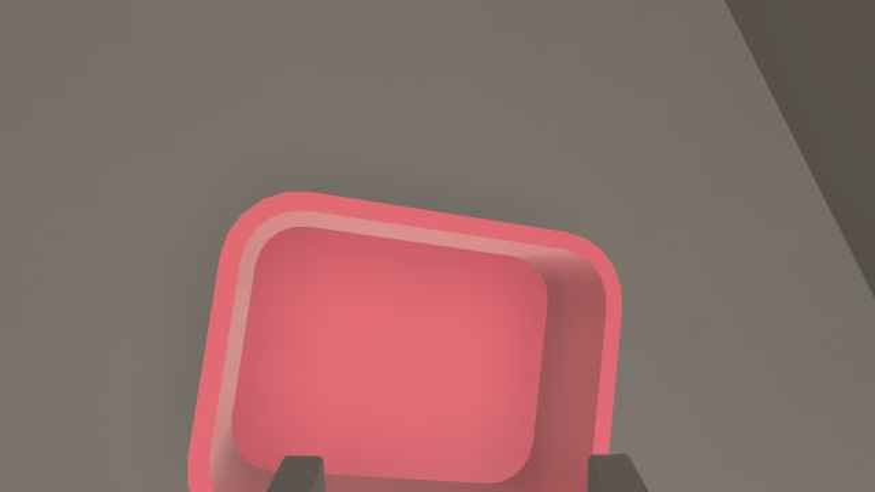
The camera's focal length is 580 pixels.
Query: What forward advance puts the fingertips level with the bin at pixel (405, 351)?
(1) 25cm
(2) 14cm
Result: 2
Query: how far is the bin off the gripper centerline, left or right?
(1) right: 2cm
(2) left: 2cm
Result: 2
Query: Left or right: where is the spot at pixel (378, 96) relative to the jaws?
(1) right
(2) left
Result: 2
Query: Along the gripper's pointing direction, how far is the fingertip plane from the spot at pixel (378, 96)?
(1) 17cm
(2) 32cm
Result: 1
